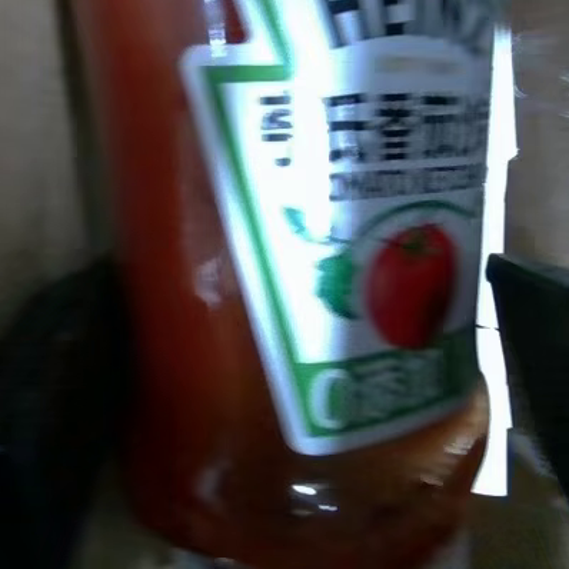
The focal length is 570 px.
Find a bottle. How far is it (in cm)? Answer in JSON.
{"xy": [286, 36], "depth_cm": 6.6}
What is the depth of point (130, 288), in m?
0.08
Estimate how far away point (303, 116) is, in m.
0.07
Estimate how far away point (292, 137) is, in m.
0.07
